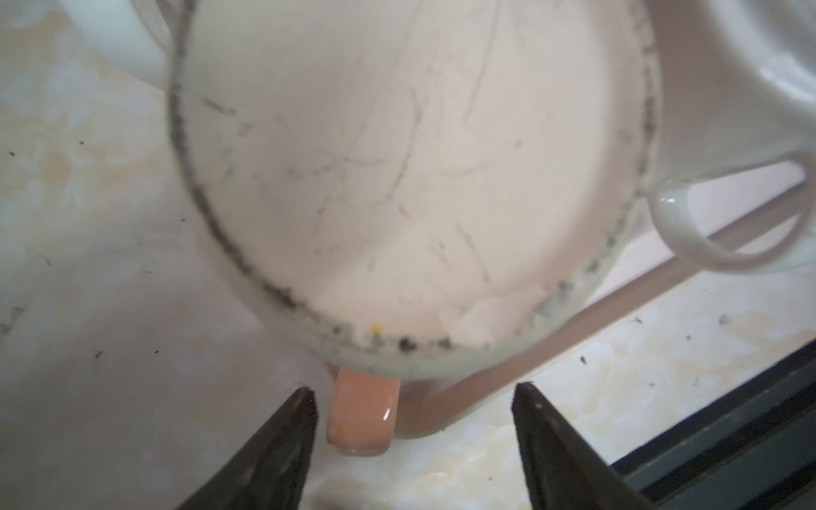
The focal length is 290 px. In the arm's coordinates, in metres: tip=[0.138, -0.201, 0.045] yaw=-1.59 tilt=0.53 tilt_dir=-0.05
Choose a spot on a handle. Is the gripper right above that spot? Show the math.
Handle: at (362, 420)
Where the gripper would land: (408, 364)
Offset right in the picture ≈ -0.014 m
Offset up in the picture ≈ 0.005 m, after correcting for the viewing angle (in raw pixels, the point is below the landing spot)
Picture right, in the arm's axes = (cos(yaw), sin(yaw)) = (cos(-1.59), sin(-1.59)) = (-0.019, -1.000)
Picture up, in the arm's axes = (-sin(yaw), cos(yaw)) = (1.000, -0.019)
Move = offset right × picture right + offset up × picture up = -0.014 × (-0.019, -1.000) + 0.005 × (1.000, -0.019) = (0.005, 0.014) m
Goal = tip + move = (0.138, -0.201) + (0.005, 0.014) = (0.143, -0.187) m
Distance to move = √(0.005² + 0.014²) = 0.015 m
Lined up (within 0.02 m)? 0.015 < 0.02, so yes
